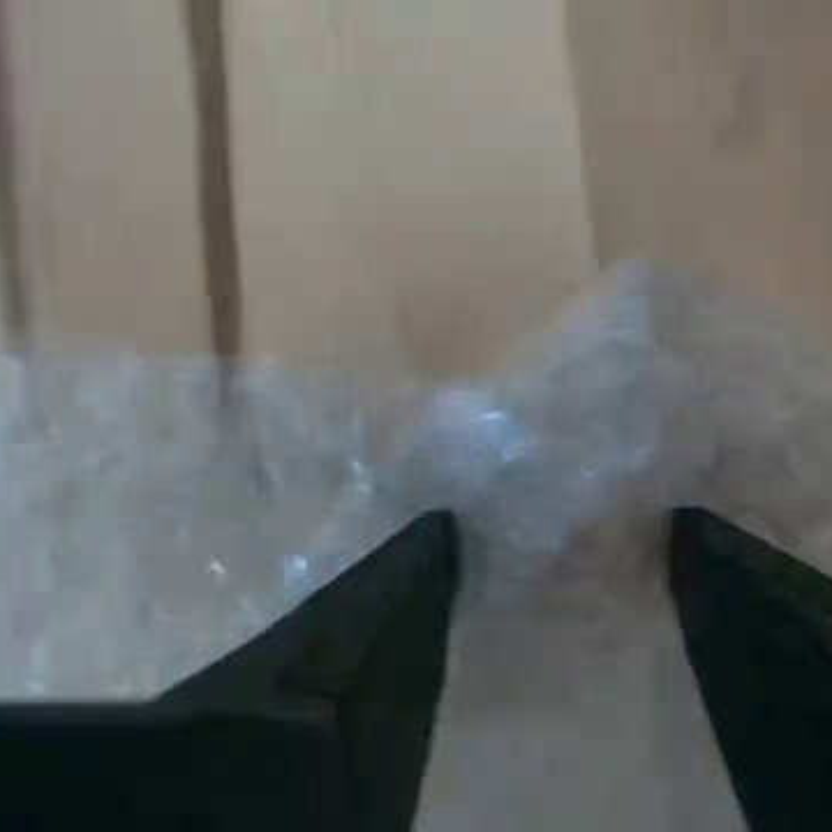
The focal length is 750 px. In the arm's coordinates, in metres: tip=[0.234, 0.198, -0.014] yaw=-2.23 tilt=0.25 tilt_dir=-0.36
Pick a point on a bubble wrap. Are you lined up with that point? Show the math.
Bubble wrap: pixel (530, 440)
Where the gripper would land: (577, 546)
Offset right in the image ≈ -0.006 m
Offset up in the image ≈ 0.017 m
Image right, in the arm's axes = (cos(yaw), sin(yaw)) = (cos(-2.23), sin(-2.23)) = (-0.612, -0.790)
Image up, in the arm's axes = (-sin(yaw), cos(yaw)) = (0.790, -0.612)
Move = offset right × image right + offset up × image up = -0.006 × (-0.612, -0.790) + 0.017 × (0.790, -0.612) = (0.017, -0.006) m
Target = tip + move = (0.234, 0.198) + (0.017, -0.006) = (0.251, 0.192) m
Length of the move = √(0.017² + (-0.006)²) = 0.018 m
Lined up (within 0.02 m)? 0.018 < 0.02, so yes
